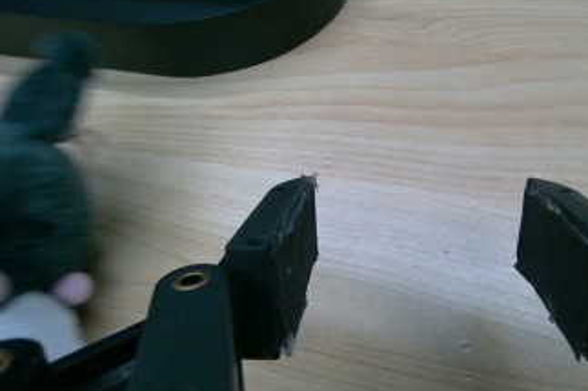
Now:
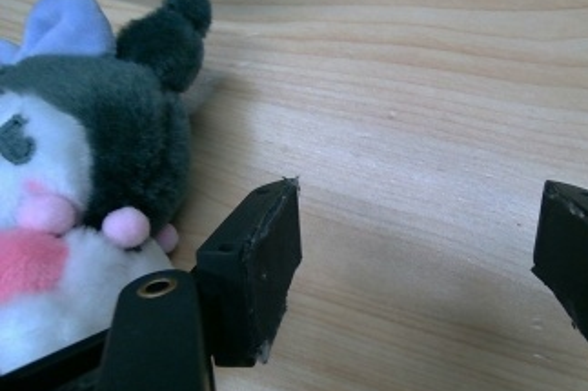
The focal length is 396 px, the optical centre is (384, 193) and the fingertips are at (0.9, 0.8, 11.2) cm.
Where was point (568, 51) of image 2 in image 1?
[488, 97]
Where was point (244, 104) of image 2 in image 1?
[195, 165]
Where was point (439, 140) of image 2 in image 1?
[370, 182]
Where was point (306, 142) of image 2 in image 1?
[249, 194]
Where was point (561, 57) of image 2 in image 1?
[482, 102]
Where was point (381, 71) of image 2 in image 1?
[319, 127]
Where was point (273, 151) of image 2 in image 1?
[219, 204]
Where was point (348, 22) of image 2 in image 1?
[292, 90]
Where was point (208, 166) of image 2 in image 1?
[157, 221]
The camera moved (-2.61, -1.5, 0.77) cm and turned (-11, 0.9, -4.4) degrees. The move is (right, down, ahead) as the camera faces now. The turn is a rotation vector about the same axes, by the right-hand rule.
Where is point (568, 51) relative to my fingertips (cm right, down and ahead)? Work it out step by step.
Match in image 1: (488, 97)
Lens distortion: small
With the camera's turn undone = (488, 97) rotated by (11, -0.9, 4.4) degrees = (499, 21)
Shift in x = 499 − 568 = -69 px
Pixels from centre = 499 − 384 = 115 px
Depth = (focal length × move right − pixels from centre × move ahead) / shift = (396 × (-2.61) − 115 × 0.77) / (-69) = (-1033.56 − 88.55) / (-69) = -1122.11 / (-69) = 16.3 cm
Right of the camera = (x − centre x) × depth / focal length = (568 − 384) × 16.3 / 396 = 7.6 cm
Down from the camera = (y − centre y) × depth / focal length = (51 − 193) × 16.3 / 396 = -5.8 cm
Offset = (right, down, depth) − fingertips = (7.6, -5.8, 16.3) − (0.9, 0.8, 11.2) = (6.7, -6.6, 5.1) cm
Would closing now pinch that exact spot? no
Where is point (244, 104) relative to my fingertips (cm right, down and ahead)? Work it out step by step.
Match in image 1: (195, 165)
Lens distortion: small
With the camera's turn undone = (195, 165) rotated by (11, -0.9, 4.4) degrees = (186, 70)
Shift in x = 186 − 244 = -58 px
Pixels from centre = 186 − 384 = -198 px
Depth = (focal length × move right − pixels from centre × move ahead) / shift = (396 × (-2.61) − (-198) × 0.77) / (-58) = (-1033.56 − (-152.46)) / (-58) = -881.1 / (-58) = 15.2 cm
Right of the camera = (x − centre x) × depth / focal length = (244 − 384) × 15.2 / 396 = -5.4 cm
Down from the camera = (y − centre y) × depth / focal length = (104 − 193) × 15.2 / 396 = -3.4 cm
Offset = (right, down, depth) − fingertips = (-5.4, -3.4, 15.2) − (0.9, 0.8, 11.2) = (-6.3, -4.2, 4.0) cm
Would closing now pinch that exact spot? no
